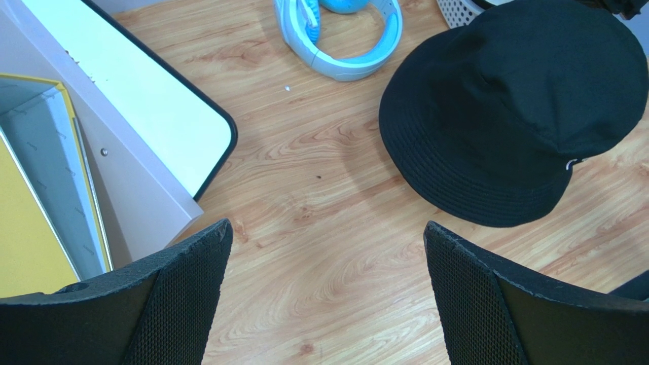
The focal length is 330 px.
Q: As seen in the photo, which lies farther from the camera: the point at x=255, y=169 or the point at x=469, y=135?
A: I'd go with the point at x=255, y=169.
Q: As seen in the photo, which lies farther from the camera: the point at x=255, y=44 or the point at x=17, y=184?
A: I'd go with the point at x=255, y=44.
Q: As seen in the photo, which lies farther from the camera: the point at x=117, y=301 or the point at x=50, y=243?
A: I'd go with the point at x=50, y=243.
Q: depth of the point at x=206, y=128
Roughly is fine.
A: The point at x=206, y=128 sits about 13 in away.
Q: Say how far the point at x=17, y=184 is from the point at x=469, y=135. Roughly is fine.
A: Best guess: 15 in.
